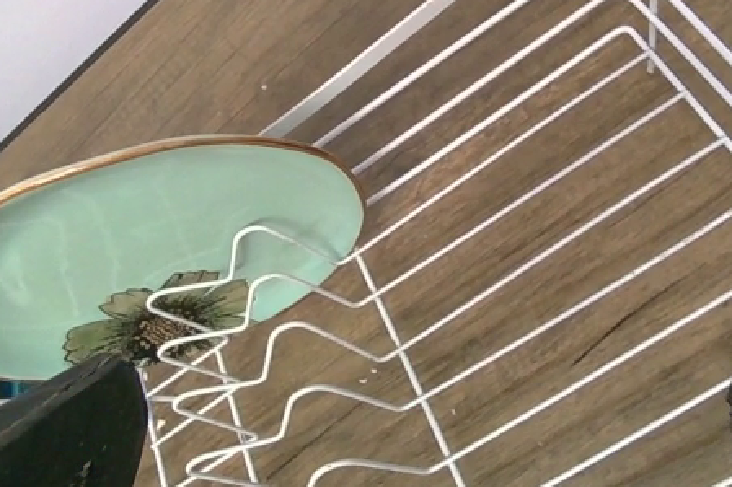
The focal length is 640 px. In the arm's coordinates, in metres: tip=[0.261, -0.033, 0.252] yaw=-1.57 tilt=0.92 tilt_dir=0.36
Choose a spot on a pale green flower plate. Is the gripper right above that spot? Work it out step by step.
Pale green flower plate: pixel (39, 279)
Going straight down, the gripper lands at: (647, 421)
Error right in the picture ≈ -0.224 m
Error up in the picture ≈ 0.054 m
Picture right, in the arm's axes = (cos(yaw), sin(yaw)) = (cos(-1.57), sin(-1.57)) = (0.001, -1.000)
Picture up, in the arm's axes = (-sin(yaw), cos(yaw)) = (1.000, 0.001)
Move = error right × picture right + error up × picture up = -0.224 × (0.001, -1.000) + 0.054 × (1.000, 0.001) = (0.054, 0.224) m
Goal = tip + move = (0.261, -0.033) + (0.054, 0.224) = (0.315, 0.191) m
Distance to move = √(0.054² + 0.224²) = 0.230 m
Lined up (within 0.02 m)? 0.230 ≥ 0.02, so no
